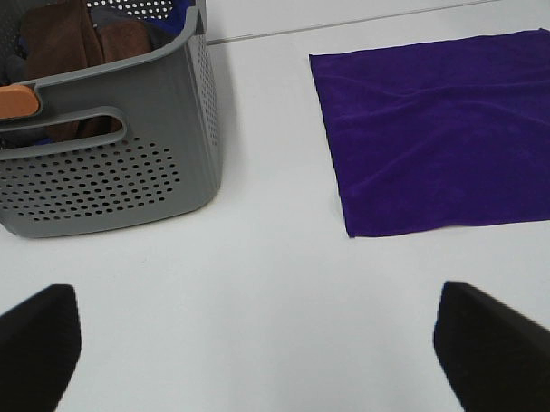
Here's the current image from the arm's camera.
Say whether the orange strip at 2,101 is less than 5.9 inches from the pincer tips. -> Nope
